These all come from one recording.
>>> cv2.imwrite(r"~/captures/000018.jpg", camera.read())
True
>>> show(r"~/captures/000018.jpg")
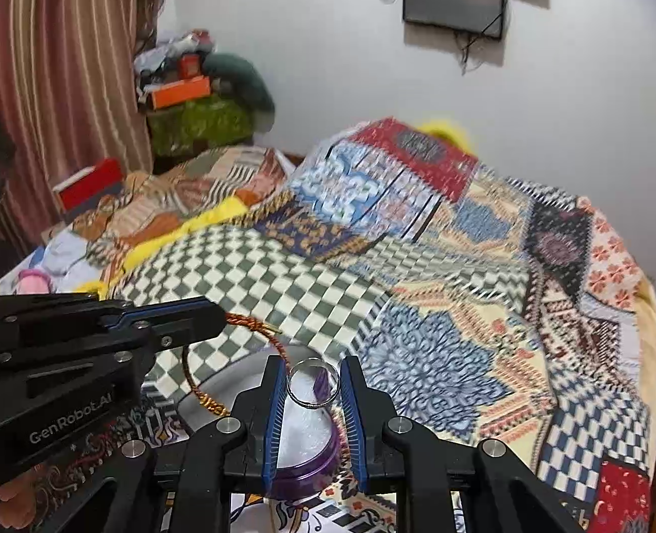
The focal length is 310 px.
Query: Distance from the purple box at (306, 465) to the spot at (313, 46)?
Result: 1.583 m
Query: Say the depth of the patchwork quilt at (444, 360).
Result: 0.229 m
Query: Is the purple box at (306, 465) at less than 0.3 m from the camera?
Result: yep
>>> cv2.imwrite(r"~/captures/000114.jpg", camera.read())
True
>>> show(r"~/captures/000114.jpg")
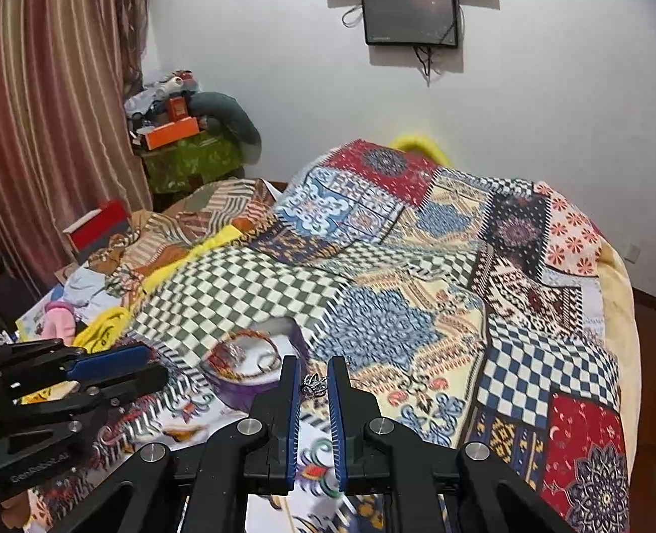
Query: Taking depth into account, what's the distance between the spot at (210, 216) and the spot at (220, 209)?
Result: 0.070 m
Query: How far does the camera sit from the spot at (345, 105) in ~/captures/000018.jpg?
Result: 1.347 m
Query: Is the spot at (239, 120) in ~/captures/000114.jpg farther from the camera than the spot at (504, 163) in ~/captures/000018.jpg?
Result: yep
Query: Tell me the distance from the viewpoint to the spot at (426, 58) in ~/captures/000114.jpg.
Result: 1.061 m
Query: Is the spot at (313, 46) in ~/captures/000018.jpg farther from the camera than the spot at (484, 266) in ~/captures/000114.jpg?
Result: yep
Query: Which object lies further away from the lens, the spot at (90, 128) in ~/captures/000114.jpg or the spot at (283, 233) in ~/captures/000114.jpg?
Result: the spot at (90, 128) in ~/captures/000114.jpg
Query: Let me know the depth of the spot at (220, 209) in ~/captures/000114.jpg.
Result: 1.084 m
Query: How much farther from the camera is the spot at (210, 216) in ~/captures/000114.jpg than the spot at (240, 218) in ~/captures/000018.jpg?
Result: 0.647 m
